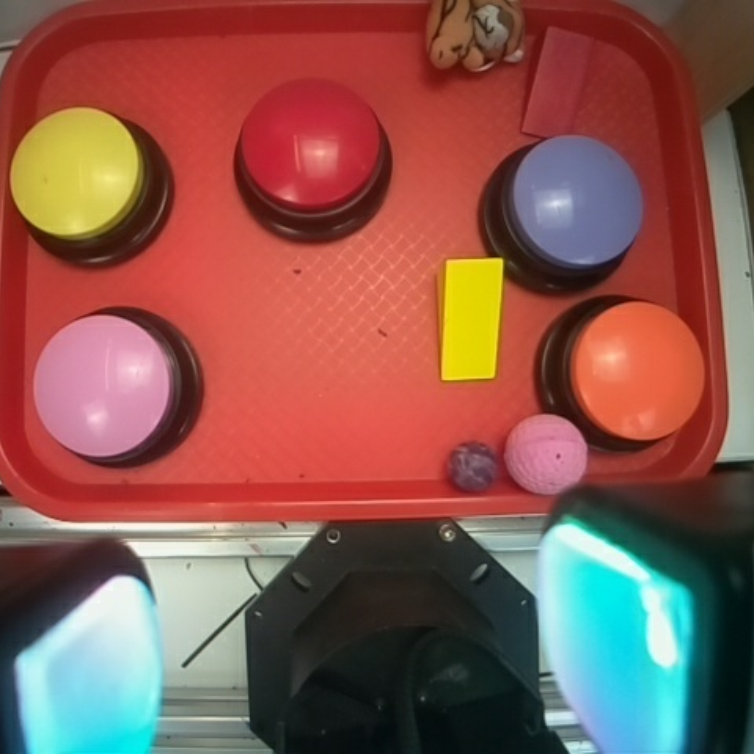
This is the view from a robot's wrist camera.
**Which way does the pink button near (x=106, y=384) slide in the picture if it's pulled toward the purple marble near (x=473, y=465), right or left?**
right

**If the column index for the purple marble near (x=473, y=465) were accidentally copied from the pink button near (x=106, y=384), would it be too large or too small, with columns numbered left to right?**
too small

